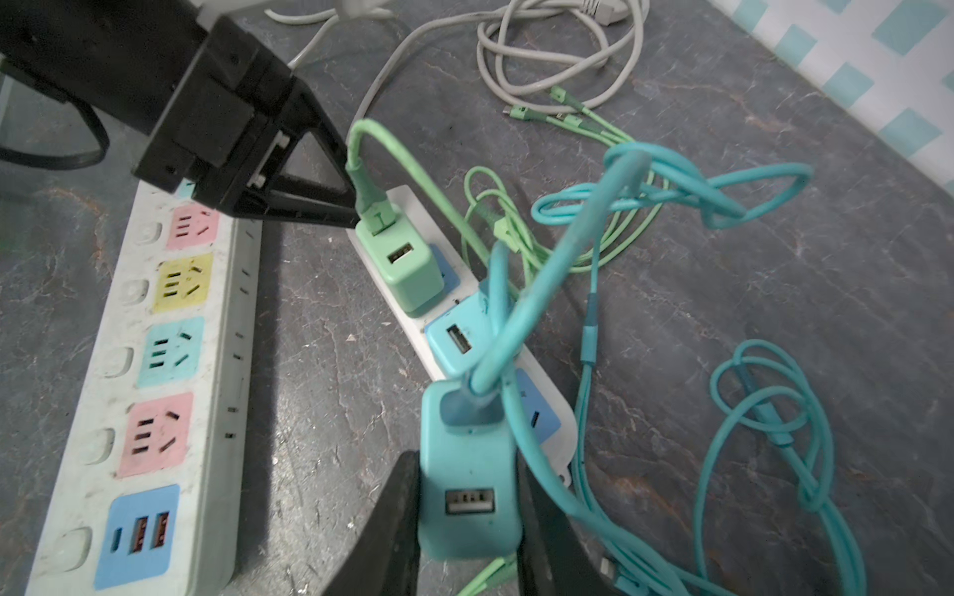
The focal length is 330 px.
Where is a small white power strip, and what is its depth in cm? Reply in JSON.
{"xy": [140, 528], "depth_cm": 16.0}
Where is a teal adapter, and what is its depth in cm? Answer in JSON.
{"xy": [468, 520], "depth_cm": 7.9}
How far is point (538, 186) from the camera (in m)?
0.260
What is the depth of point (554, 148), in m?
0.275
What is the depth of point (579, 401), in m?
0.191
